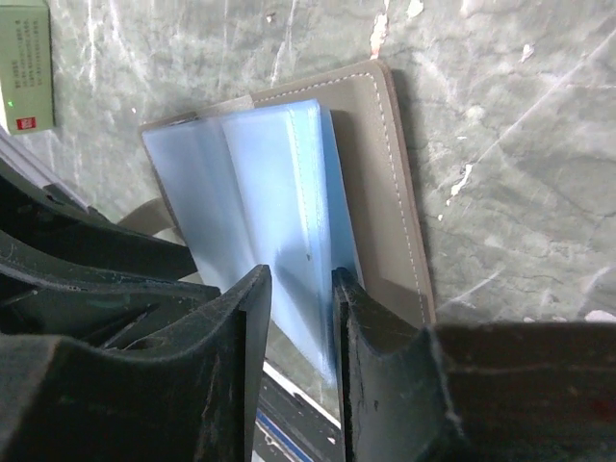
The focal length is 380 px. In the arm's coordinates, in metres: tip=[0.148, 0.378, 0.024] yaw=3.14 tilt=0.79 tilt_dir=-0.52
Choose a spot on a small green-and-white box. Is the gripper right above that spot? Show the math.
Small green-and-white box: at (26, 95)
Going straight down, the gripper lands at: (309, 269)
Gap right in the picture ≈ -0.262 m
Gap up in the picture ≈ 0.036 m
Picture right, in the arm's axes = (cos(yaw), sin(yaw)) = (cos(3.14), sin(3.14)) = (-1.000, 0.002)
Picture up, in the arm's axes = (-sin(yaw), cos(yaw)) = (-0.002, -1.000)
Move = gap right × picture right + gap up × picture up = -0.262 × (-1.000, 0.002) + 0.036 × (-0.002, -1.000) = (0.262, -0.037) m
Goal = tip + move = (0.148, 0.378) + (0.262, -0.037) = (0.410, 0.341) m
Length of the move = √(0.262² + (-0.037)²) = 0.265 m
Lined up (within 0.02 m)? 0.265 ≥ 0.02, so no
